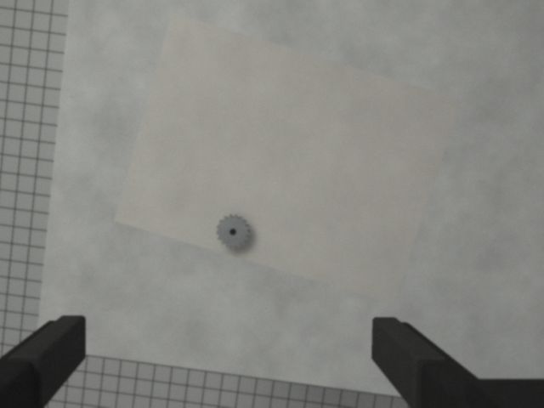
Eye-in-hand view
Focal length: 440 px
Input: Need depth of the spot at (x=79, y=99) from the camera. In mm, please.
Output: 438 millimeters
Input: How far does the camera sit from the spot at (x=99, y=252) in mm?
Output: 451 millimeters
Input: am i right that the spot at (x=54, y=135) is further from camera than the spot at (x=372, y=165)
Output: Yes
